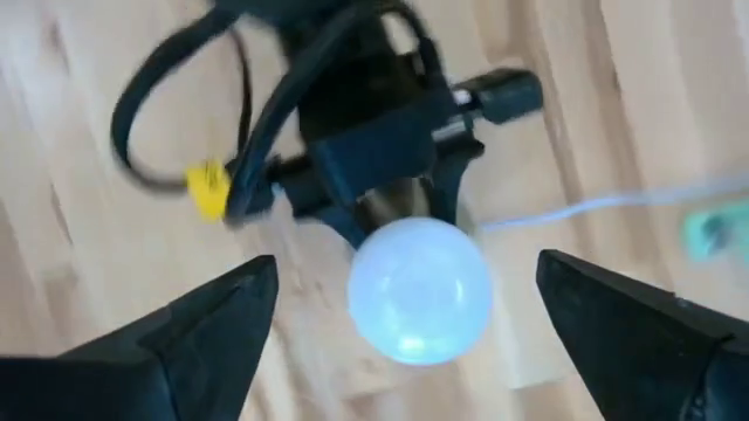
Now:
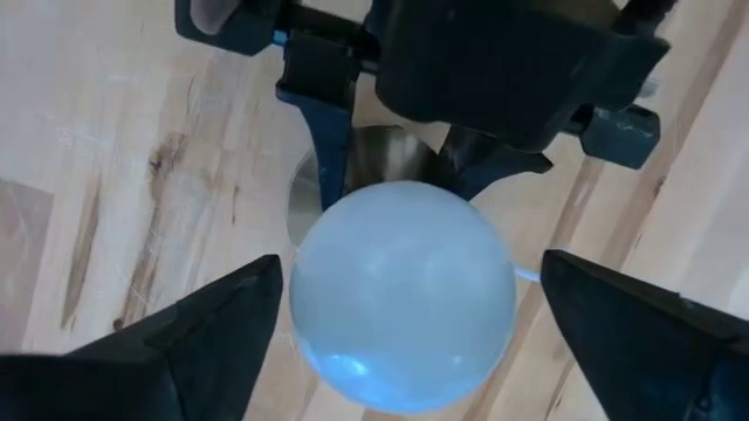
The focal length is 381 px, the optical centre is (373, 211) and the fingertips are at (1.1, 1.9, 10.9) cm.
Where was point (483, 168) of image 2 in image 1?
[444, 177]
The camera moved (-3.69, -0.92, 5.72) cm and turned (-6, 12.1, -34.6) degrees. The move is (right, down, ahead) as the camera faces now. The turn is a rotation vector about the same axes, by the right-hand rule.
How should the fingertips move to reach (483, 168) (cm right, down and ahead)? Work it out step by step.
Match in image 1: (444, 177)
Lens distortion: small
With the camera's turn undone = (444, 177) rotated by (6, -12.1, 34.6) degrees = (386, 162)
Disparity in x = 386 - 483 = -97 px
Pixels from centre = 386 - 373 = 13 px
Depth = (focal length * move right - pixels from centre * move ahead) / disparity = (381 * (-3.69) - 13 * 5.72) / (-97) = (-1405.89 - 74.36) / (-97) = -1480.25 / (-97) = 15.3 cm
Right of the camera = (x - centre x) * depth / focal length = (483 - 373) * 15.3 / 381 = 4.4 cm
Down from the camera = (y - centre y) * depth / focal length = (168 - 211) * 15.3 / 381 = -1.7 cm
From the fingertips = (right, down, depth) - fingertips = (4.4, -1.7, 15.3) - (1.1, 1.9, 10.9) = (3.3, -3.6, 4.4) cm
Would the fingertips close on that exact spot? no
